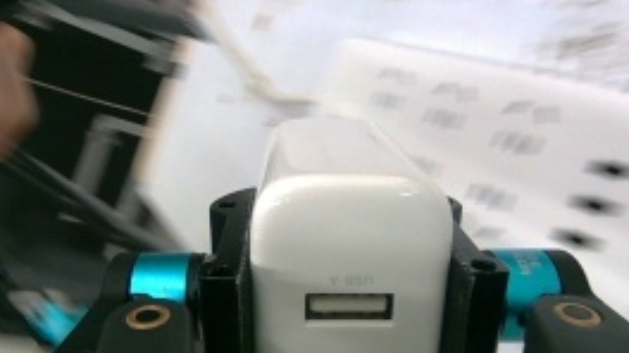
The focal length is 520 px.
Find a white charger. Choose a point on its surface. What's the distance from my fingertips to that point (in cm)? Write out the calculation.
Where the fingertips would meet: at (316, 230), depth ≈ 11.2 cm
White charger: at (351, 215), depth ≈ 7.8 cm
Forward = object depth − fingertip depth = 7.8 − 11.2 = -3.4 cm
Right of the fingertips ≈ 0.3 cm
Down from the fingertips ≈ -0.4 cm
Straight-line distance = √(forward² + right² + down²) = √((-3.4)² + 0.3² + (-0.4)²) = 3.4 cm
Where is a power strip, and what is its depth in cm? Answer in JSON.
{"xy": [589, 170], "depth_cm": 19.0}
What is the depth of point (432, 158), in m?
0.25
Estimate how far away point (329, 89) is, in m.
0.32
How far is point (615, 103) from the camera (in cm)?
18.9
